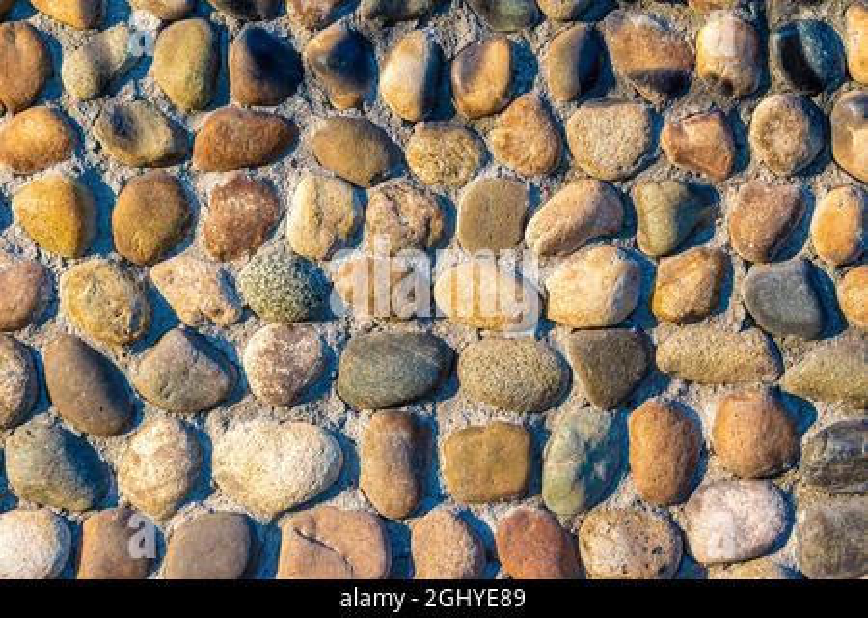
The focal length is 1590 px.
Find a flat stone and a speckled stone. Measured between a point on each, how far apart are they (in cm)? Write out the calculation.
Flat stone: pixel (274, 464), depth: about 148.2 cm
Speckled stone: pixel (581, 460), depth: about 148.4 cm
Gap in the image plane: about 28.6 cm
Depth gap = 148.4 - 148.2 = 0.2 cm
Total distance = sqrt(gap in the image plane^2 + depth gap^2) = sqrt(28.6^2 + 0.2^2) = 28.6 cm
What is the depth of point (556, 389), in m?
1.491
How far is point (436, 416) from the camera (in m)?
1.501
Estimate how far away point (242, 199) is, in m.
1.482
